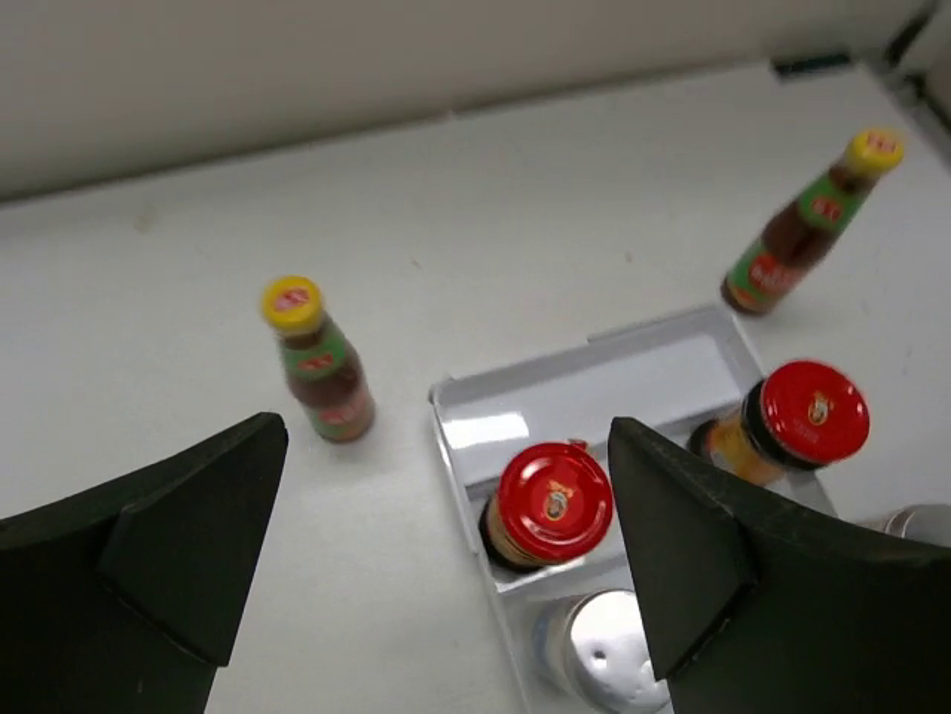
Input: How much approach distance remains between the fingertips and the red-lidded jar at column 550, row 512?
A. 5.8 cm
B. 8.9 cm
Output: A.
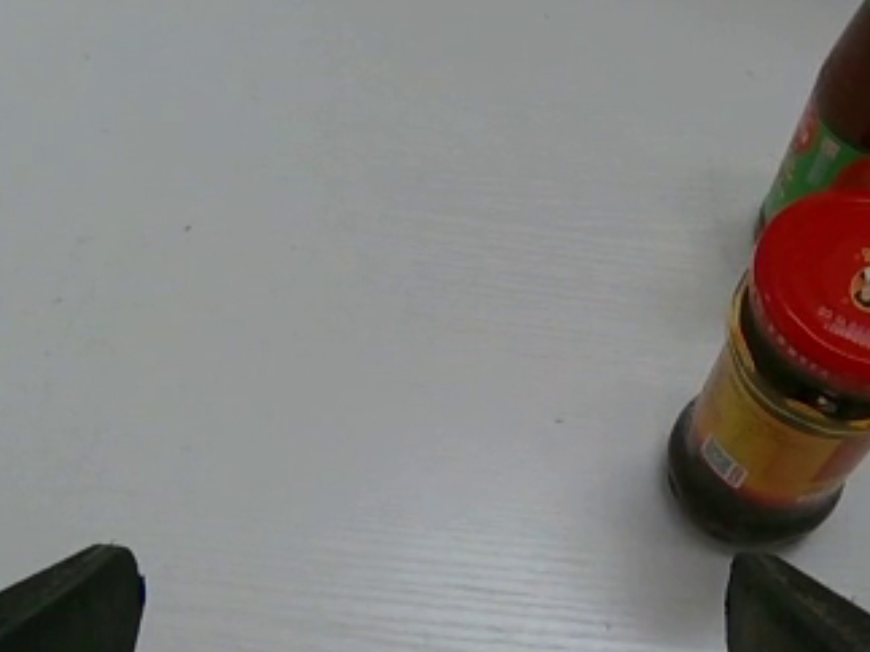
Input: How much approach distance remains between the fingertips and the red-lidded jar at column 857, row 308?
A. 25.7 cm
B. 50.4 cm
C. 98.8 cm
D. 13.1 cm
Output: D.
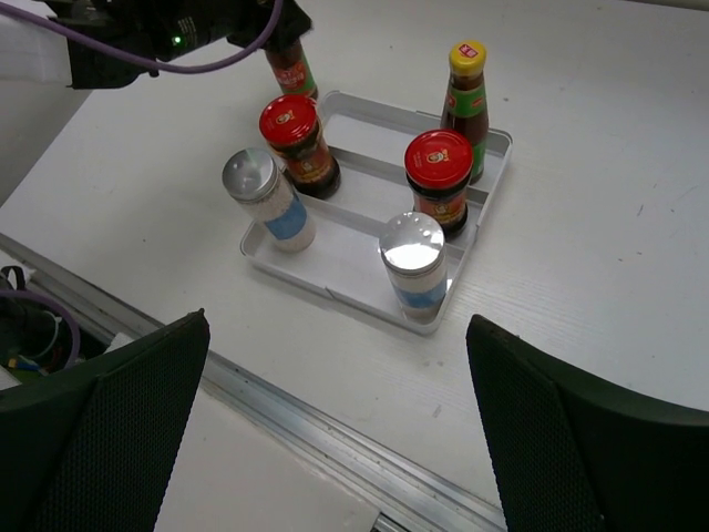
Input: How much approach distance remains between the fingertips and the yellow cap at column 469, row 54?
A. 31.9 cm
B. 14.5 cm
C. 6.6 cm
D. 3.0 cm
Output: A.
